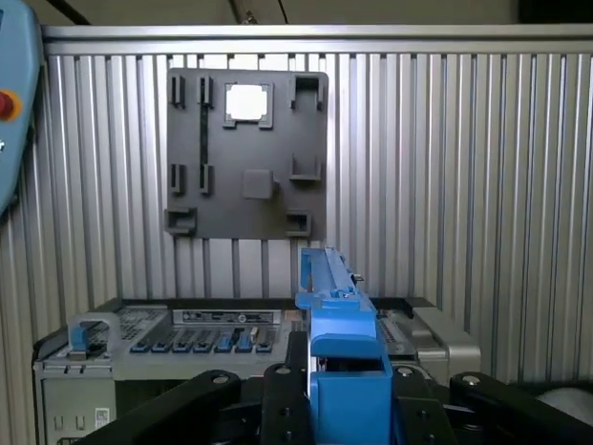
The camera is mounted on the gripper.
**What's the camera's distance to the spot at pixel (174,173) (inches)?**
18.6

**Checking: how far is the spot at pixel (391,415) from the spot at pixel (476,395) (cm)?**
2.5

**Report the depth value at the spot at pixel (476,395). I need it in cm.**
9.8

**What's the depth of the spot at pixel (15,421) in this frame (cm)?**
52.3

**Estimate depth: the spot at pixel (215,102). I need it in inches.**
18.9

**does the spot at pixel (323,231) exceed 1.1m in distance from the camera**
no

